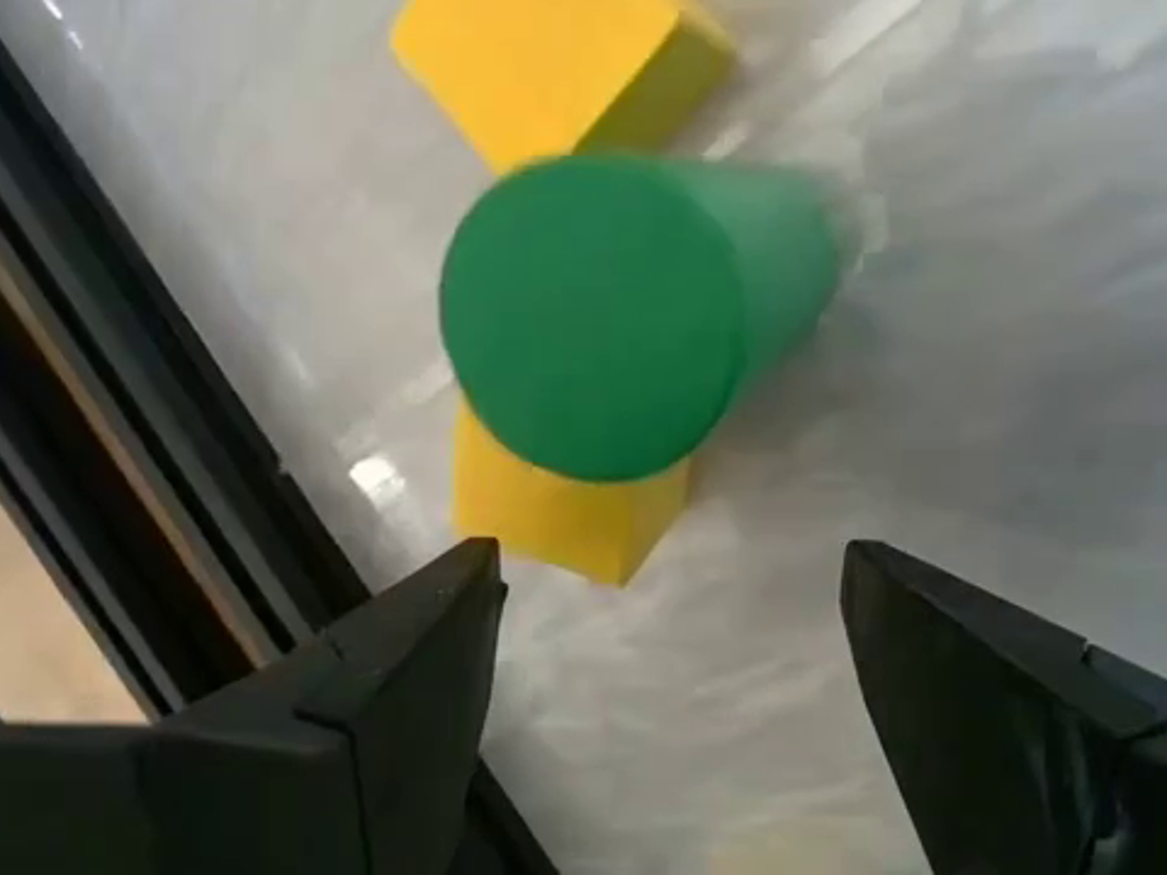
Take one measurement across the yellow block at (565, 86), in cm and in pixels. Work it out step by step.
True size ≈ 4.0 cm
Endpoints: (426, 86), (713, 86)
Apparent size = 713 - 426 = 287 px
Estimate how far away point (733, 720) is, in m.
0.145
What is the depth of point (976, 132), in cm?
10.3
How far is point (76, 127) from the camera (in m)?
0.165
